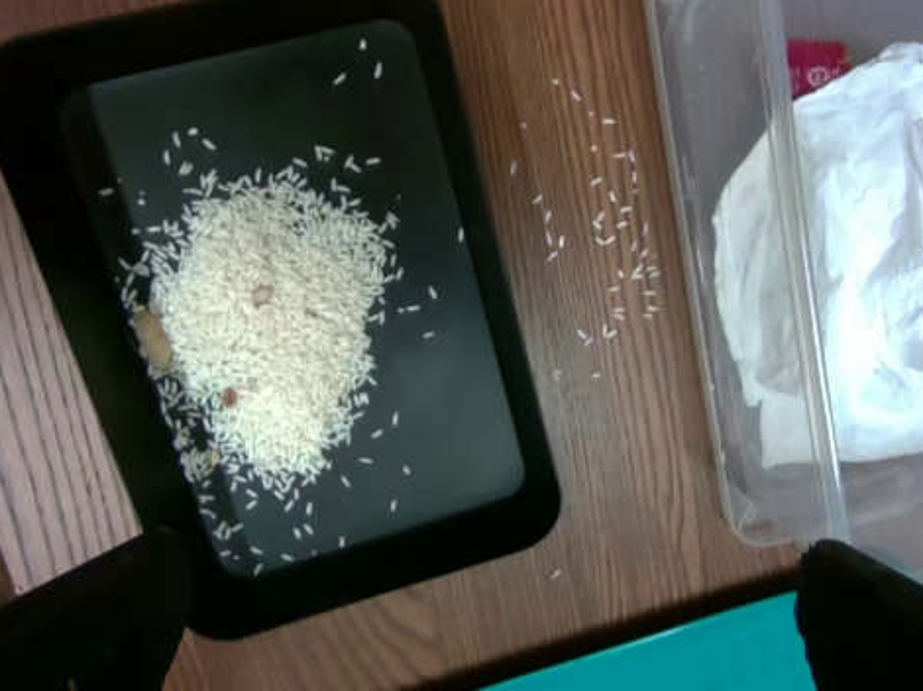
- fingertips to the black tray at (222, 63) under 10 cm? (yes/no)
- no
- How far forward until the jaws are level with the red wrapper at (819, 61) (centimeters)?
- 24.8 cm
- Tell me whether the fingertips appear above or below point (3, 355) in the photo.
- below
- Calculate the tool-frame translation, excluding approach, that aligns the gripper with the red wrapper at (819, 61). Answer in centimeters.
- right: 14.9 cm; up: 5.9 cm
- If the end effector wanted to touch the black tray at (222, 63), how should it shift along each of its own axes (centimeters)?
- left: 12.6 cm; up: 5.8 cm; forward: 24.6 cm
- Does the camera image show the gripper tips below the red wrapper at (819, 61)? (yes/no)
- yes
